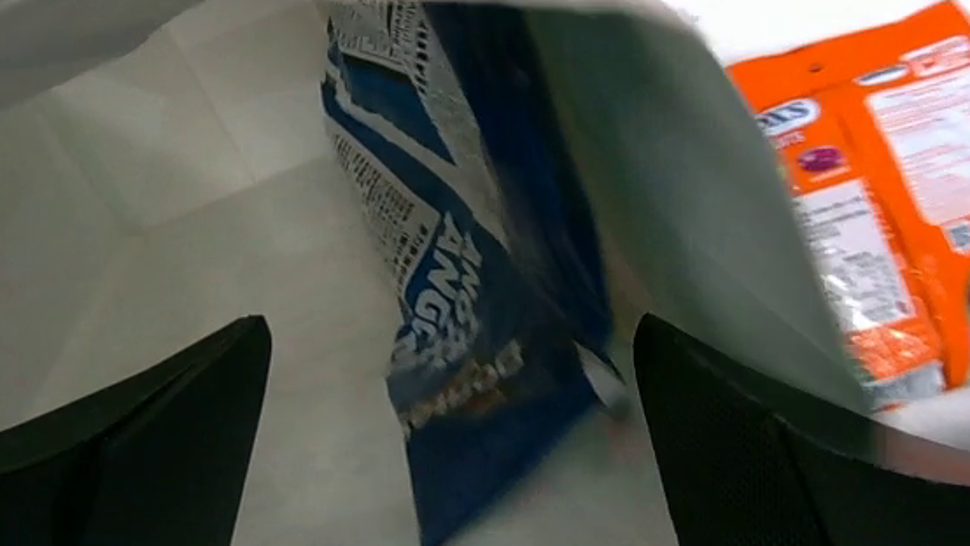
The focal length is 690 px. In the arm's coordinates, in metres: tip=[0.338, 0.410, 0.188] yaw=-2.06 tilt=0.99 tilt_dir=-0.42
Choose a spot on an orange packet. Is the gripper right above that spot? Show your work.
Orange packet: at (886, 174)
Spot straight below the gripper: (490, 317)
Offset right in the image ≈ 0.169 m
Offset up in the image ≈ 0.061 m
Image right, in the arm's axes = (cos(yaw), sin(yaw)) = (cos(-2.06), sin(-2.06)) = (-0.470, -0.883)
Image up, in the arm's axes = (-sin(yaw), cos(yaw)) = (0.883, -0.470)
Move = offset right × image right + offset up × image up = 0.169 × (-0.470, -0.883) + 0.061 × (0.883, -0.470) = (-0.026, -0.178) m
Goal = tip + move = (0.338, 0.410) + (-0.026, -0.178) = (0.312, 0.232) m
Length of the move = √((-0.026)² + (-0.178)²) = 0.180 m
Lined up (within 0.02 m)? 0.180 ≥ 0.02, so no
